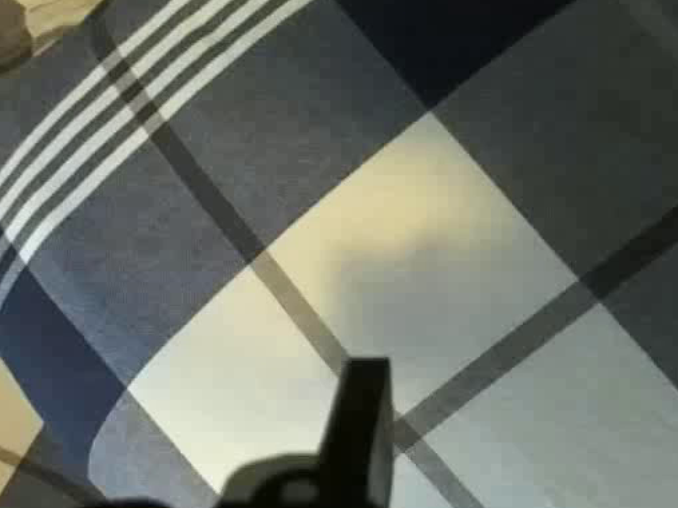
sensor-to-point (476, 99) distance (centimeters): 31
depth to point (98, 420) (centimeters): 39
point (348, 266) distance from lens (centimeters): 32
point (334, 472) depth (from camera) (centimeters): 12
